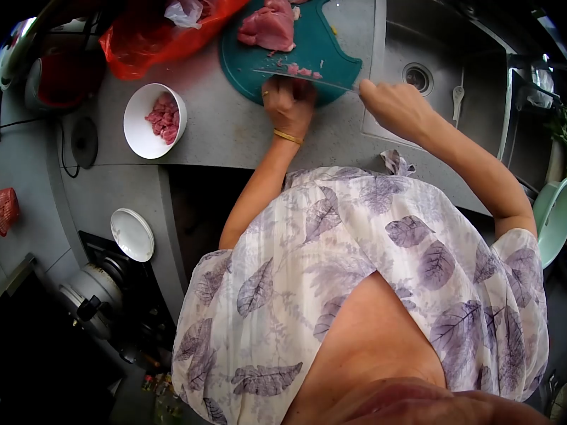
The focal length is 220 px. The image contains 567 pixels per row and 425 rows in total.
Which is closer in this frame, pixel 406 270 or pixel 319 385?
pixel 319 385

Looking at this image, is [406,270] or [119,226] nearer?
[406,270]

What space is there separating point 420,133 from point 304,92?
200 millimetres

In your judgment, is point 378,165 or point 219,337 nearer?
point 219,337

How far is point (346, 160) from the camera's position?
16.45 inches

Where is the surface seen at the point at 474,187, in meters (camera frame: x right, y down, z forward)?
(0.261, -0.040, 0.214)

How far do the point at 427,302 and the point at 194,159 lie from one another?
0.480m

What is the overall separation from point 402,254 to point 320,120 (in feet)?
1.009

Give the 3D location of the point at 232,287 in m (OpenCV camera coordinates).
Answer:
(-0.046, 0.067, 0.185)

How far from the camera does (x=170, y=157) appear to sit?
0.452 m

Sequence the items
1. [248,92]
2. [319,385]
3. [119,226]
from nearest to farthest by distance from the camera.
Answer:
[319,385], [248,92], [119,226]

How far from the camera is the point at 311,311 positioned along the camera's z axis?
0.147 metres

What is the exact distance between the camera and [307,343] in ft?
0.428

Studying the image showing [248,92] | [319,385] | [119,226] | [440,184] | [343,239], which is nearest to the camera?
[319,385]

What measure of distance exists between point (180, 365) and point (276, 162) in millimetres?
316

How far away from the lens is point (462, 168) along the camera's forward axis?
210mm

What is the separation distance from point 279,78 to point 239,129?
0.469ft

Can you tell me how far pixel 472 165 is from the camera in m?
0.198

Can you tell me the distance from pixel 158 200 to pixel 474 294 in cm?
62.6

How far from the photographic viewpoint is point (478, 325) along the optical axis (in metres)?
0.099

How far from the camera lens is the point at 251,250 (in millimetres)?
213

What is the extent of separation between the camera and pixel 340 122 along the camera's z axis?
385 millimetres

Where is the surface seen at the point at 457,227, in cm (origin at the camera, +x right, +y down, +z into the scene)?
(17.5, 1.2, 17.0)
